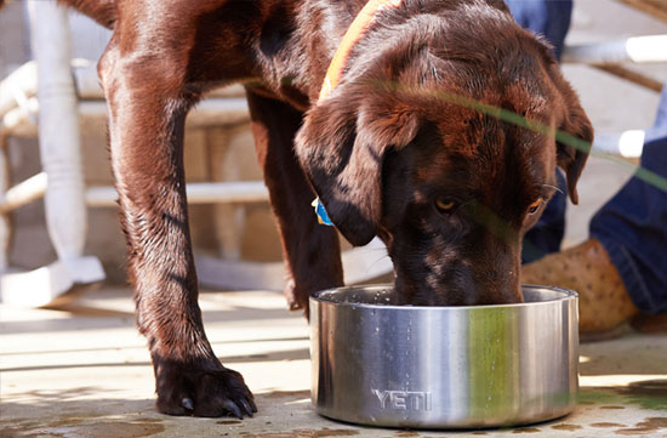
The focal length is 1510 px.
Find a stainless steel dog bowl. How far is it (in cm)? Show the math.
Position in the image: (444, 360)
Edge pixels: (311, 358), (577, 360)
Size in the image = sqrt((577 - 311)**2 + (360 - 358)**2) = 266 px
True size ~ 21.6 cm
Depth = focal length * true size / size in the image = 1510 * 21.6 / 266 = 122.6 cm
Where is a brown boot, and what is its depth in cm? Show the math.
Position in the image: (587, 284)
Edge pixels: (548, 255), (626, 320)
Size in the image = sqrt((626 - 548)**2 + (320 - 255)**2) = 102 px
True size ~ 11.8 cm
Depth = focal length * true size / size in the image = 1510 * 11.8 / 102 = 174.7 cm
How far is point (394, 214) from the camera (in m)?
1.28
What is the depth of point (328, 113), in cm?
126.6
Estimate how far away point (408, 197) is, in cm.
127.3
